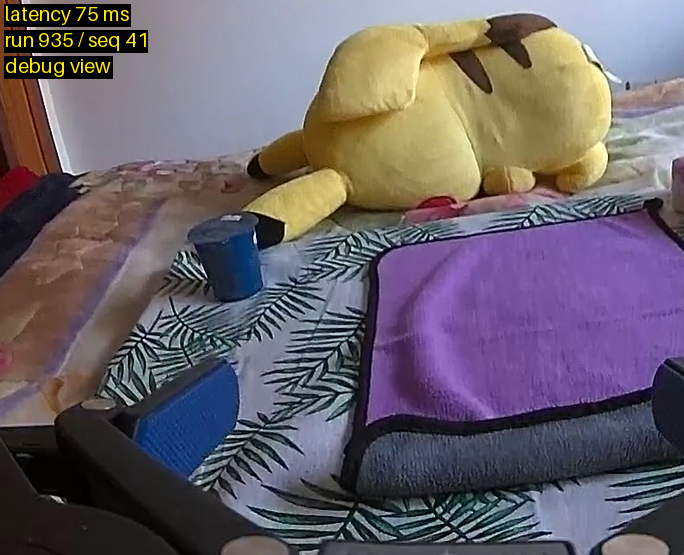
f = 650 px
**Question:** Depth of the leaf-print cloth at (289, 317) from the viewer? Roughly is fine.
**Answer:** 548 mm.

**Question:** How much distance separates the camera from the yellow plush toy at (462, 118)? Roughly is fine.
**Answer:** 723 mm.

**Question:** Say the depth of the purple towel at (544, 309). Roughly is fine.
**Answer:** 471 mm.

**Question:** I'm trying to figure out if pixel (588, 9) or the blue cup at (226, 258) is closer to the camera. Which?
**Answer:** The blue cup at (226, 258).

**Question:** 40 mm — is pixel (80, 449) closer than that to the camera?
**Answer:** No.

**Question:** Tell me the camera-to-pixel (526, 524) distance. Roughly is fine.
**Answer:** 299 mm.

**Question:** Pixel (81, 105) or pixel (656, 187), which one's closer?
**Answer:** Pixel (656, 187).

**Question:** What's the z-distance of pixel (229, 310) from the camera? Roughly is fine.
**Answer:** 576 mm.

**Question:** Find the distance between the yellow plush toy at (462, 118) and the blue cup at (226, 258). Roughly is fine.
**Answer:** 332 mm.

